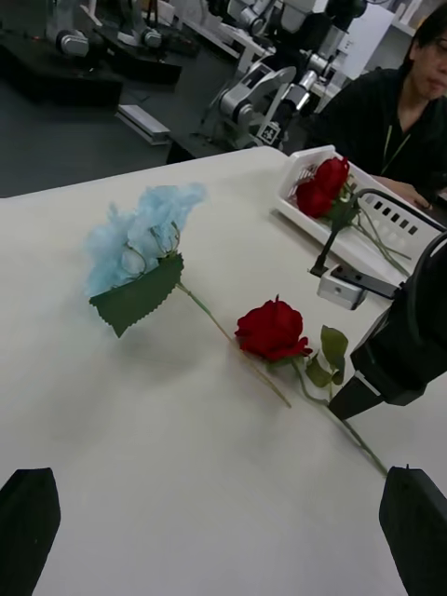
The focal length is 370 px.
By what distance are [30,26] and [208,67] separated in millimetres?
2765

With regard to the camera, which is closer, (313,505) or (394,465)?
(313,505)

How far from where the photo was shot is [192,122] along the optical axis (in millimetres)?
3091

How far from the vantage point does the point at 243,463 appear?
1.143ft

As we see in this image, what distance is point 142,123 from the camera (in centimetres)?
247.3

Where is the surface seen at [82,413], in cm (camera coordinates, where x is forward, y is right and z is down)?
(31.9, -12.2, 10.1)

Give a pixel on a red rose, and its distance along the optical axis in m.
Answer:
(272,328), 0.413 m

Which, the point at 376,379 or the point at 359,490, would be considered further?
the point at 359,490

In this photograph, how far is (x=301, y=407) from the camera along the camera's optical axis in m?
0.427

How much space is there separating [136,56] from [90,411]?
365.2cm

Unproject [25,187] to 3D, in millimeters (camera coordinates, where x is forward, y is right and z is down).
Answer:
(1676, -906, -513)

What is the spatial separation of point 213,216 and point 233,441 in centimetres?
41.2

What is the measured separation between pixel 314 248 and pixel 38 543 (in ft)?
2.287

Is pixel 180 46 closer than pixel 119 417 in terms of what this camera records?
No

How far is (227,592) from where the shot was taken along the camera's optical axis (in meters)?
0.270

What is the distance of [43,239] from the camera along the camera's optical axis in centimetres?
44.3

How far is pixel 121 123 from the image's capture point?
2.537 meters

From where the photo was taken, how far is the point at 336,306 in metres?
0.612
